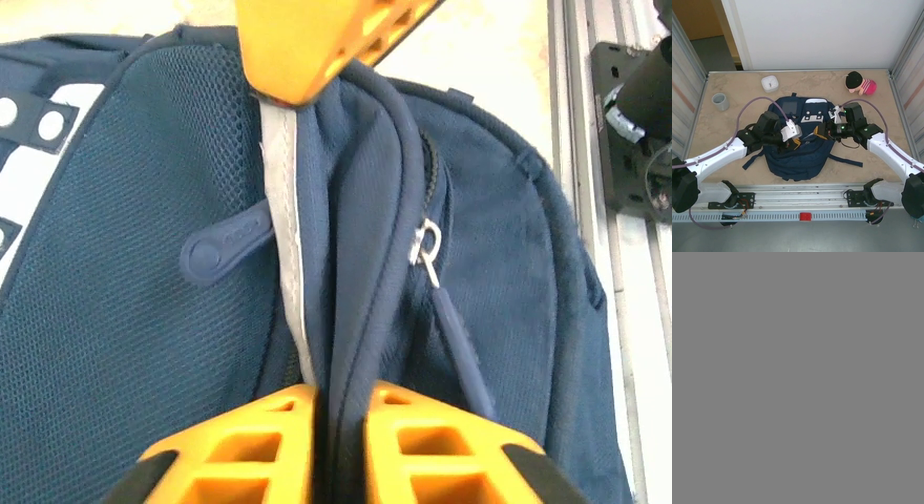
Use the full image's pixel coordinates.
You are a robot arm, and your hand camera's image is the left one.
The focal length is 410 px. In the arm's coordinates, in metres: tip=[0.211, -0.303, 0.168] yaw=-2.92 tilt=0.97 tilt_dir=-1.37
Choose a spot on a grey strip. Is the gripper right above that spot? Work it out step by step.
Grey strip: pixel (283, 231)
Where the gripper would land: (334, 398)
Offset right in the picture ≈ -0.012 m
Offset up in the picture ≈ 0.033 m
Picture right, in the arm's axes = (cos(yaw), sin(yaw)) = (cos(-2.92), sin(-2.92)) = (-0.976, -0.220)
Picture up, in the arm's axes = (-sin(yaw), cos(yaw)) = (0.220, -0.976)
Move = offset right * picture right + offset up * picture up = -0.012 * (-0.976, -0.220) + 0.033 * (0.220, -0.976) = (0.019, -0.030) m
New position = tip + move = (0.211, -0.303) + (0.019, -0.030) = (0.230, -0.333) m
Distance to move = sqrt(0.019^2 + (-0.030)^2) = 0.036 m
Lined up (within 0.02 m)? 0.036 >= 0.02, so no
